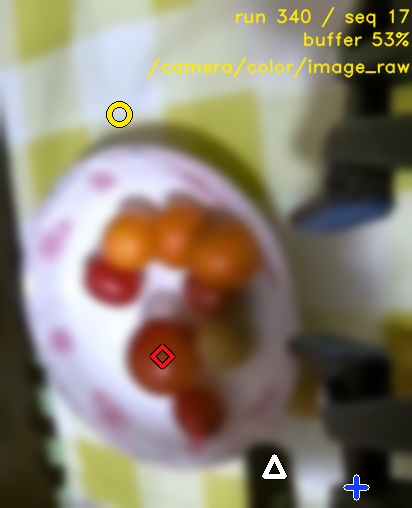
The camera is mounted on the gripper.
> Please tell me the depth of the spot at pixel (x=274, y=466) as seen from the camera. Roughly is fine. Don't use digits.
One hundred seventy-seven millimetres.
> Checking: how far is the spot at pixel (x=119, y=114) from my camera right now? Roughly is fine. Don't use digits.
Two hundred eighty millimetres.
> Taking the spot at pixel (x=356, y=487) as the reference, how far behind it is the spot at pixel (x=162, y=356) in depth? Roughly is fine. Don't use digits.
One hundred sixty-four millimetres.
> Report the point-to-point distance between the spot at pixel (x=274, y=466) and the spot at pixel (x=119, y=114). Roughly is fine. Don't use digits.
Two hundred thirteen millimetres.
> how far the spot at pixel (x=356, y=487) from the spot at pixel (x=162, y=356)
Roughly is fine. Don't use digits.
One hundred seventy-two millimetres.
